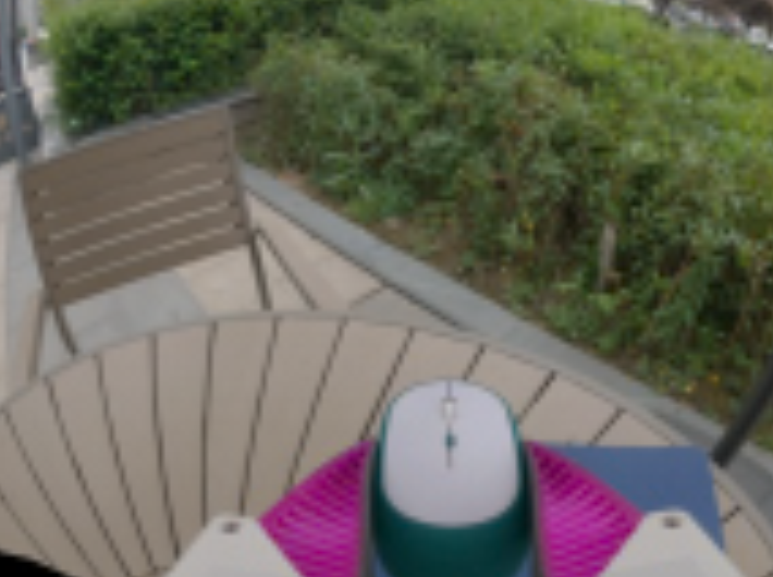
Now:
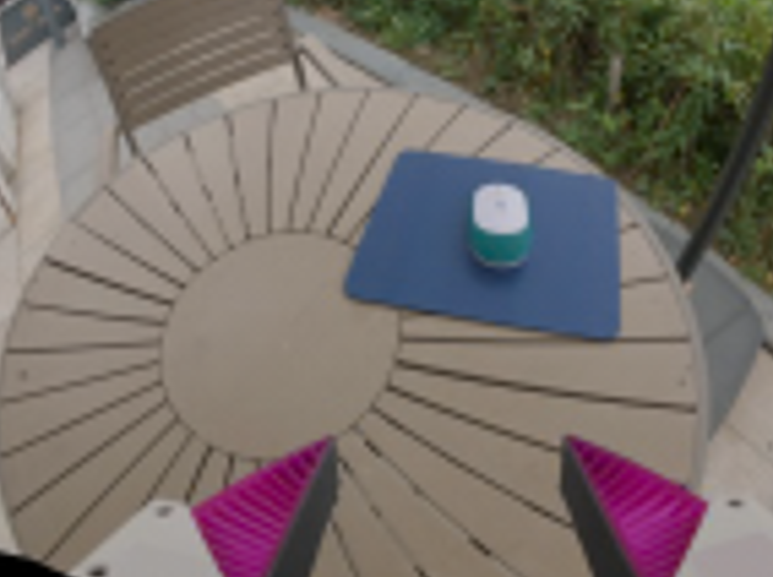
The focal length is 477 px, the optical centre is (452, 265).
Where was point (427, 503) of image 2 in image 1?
out of view
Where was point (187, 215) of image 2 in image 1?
[96, 492]
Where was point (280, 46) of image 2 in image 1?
[232, 225]
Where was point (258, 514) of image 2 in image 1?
on the gripper
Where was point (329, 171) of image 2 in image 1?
[292, 456]
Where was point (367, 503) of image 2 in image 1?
out of view
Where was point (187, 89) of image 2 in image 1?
[123, 267]
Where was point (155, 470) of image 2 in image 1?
out of view
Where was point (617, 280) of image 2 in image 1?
out of view
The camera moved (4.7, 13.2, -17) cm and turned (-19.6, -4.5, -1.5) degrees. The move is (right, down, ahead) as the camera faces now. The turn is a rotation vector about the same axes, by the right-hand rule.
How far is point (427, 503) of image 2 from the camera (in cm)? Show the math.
In image 1: out of view, so can't triangulate
Depth: about 33.2 cm
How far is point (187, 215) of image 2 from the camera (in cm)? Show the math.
In image 1: (96, 492)
Lens distortion: too large to triangulate
Depth: about 49.9 cm
